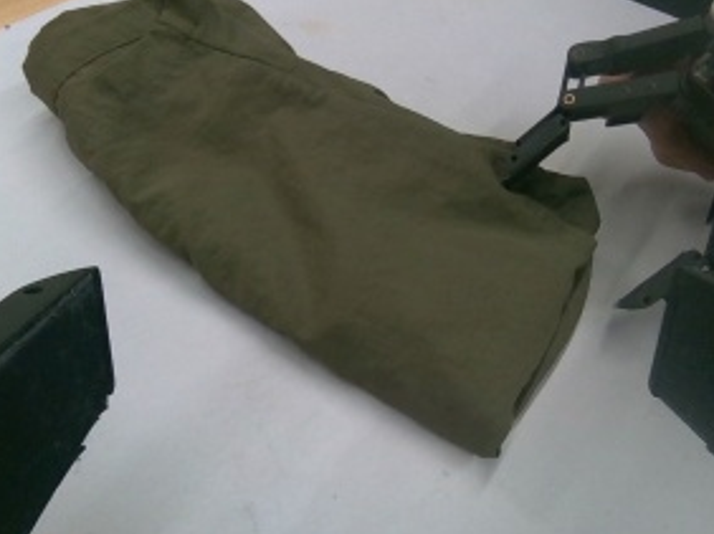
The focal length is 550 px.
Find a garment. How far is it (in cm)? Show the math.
Position in the image: (335, 208)
Opposite edges: (32, 53), (567, 337)
Span in pixels = sqrt((567 - 32)^2 + (337 - 53)^2) = 606 px
True span: about 29.2 cm
Distance = focal length * true span / span in pixels = 550 * 29.2 / 606 = 26.5 cm
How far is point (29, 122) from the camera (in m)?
0.308
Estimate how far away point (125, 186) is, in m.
0.253
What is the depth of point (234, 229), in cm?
24.8
